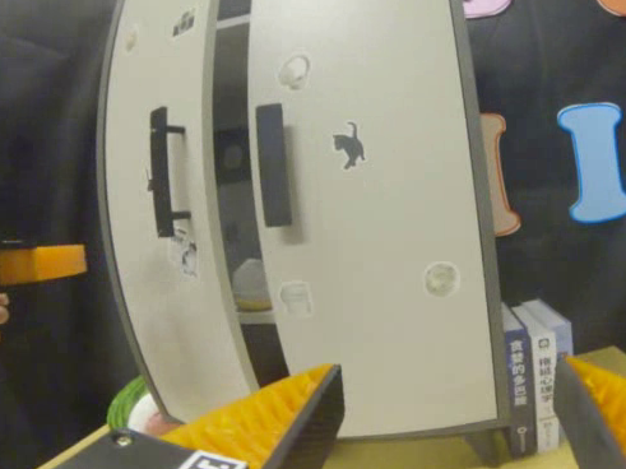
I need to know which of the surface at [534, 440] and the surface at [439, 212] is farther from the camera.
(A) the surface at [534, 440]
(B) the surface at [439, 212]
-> A
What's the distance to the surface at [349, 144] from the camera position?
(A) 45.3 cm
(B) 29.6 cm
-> A
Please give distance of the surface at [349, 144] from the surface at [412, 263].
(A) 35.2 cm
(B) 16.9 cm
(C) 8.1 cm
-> B
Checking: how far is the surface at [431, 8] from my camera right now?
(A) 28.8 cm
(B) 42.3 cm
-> B
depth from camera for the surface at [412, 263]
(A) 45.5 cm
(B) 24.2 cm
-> A
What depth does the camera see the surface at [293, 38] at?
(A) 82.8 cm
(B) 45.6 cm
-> B
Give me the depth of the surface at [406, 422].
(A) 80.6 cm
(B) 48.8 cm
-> B
